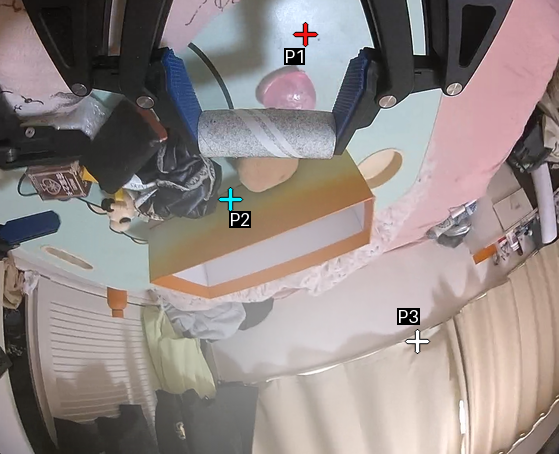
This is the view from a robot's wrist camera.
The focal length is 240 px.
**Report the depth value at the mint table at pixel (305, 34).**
roughly 119 mm

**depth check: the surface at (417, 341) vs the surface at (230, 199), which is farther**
the surface at (417, 341)

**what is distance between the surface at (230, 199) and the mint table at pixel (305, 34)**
roughly 162 mm

